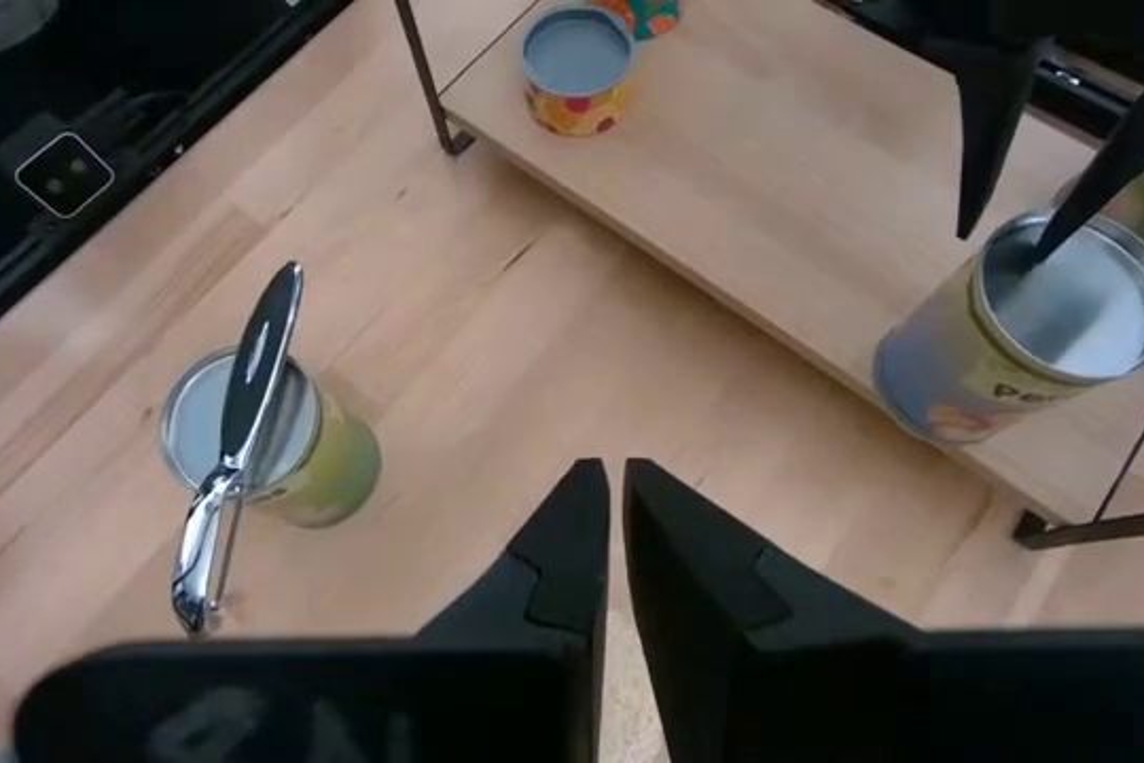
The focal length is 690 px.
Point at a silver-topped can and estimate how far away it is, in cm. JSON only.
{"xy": [1026, 331], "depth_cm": 23.9}
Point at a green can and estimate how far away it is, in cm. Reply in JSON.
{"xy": [318, 458], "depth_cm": 29.7}
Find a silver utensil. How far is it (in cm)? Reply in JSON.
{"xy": [263, 350], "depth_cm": 28.4}
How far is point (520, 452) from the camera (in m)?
0.376
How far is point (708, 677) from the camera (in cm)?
6.9
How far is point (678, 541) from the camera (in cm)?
7.7
